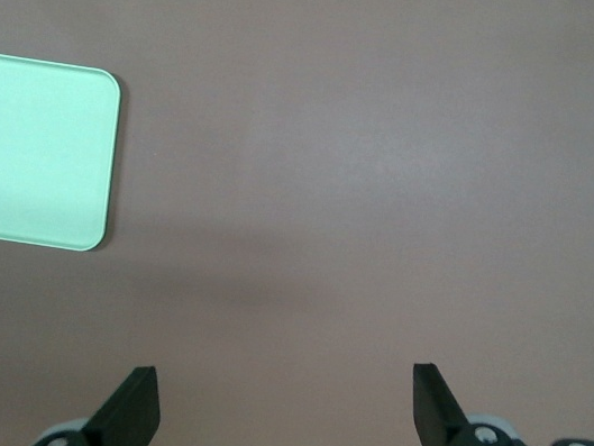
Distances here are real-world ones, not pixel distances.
Prompt: What's the as-the-crow-flies distance from the spot at (301,415) to the spot at (329,371)?
Response: Roughly 3.2in in a straight line.

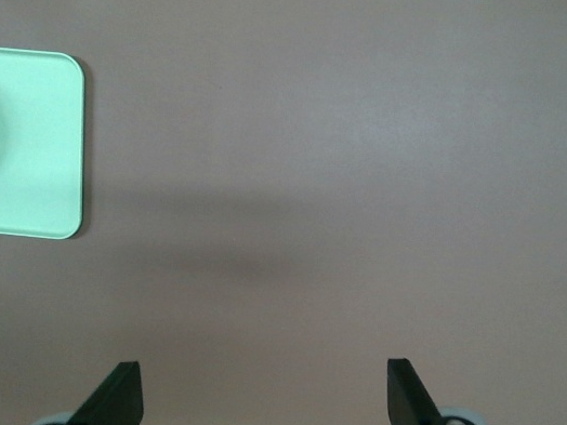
Prompt: What's the as-the-crow-flies distance from the spot at (420,50) to the spot at (92,31)?
Response: Roughly 17.7in in a straight line.

